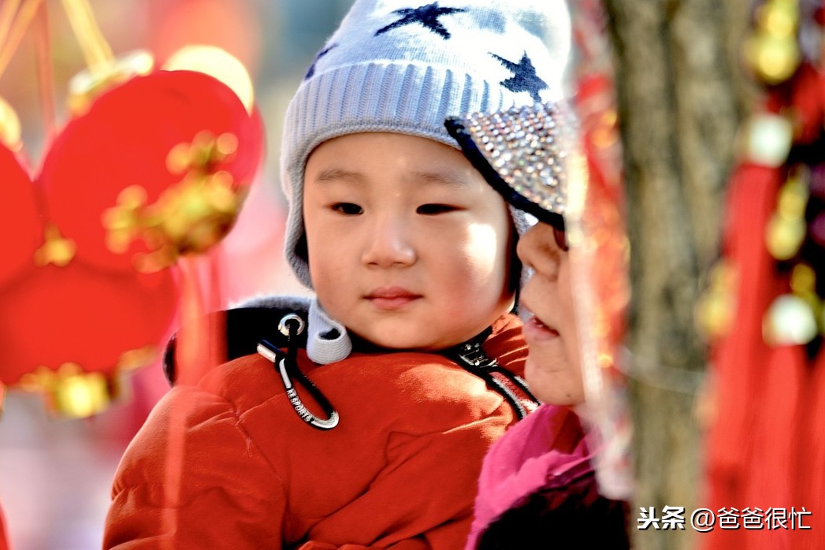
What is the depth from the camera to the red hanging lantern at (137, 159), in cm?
310.8
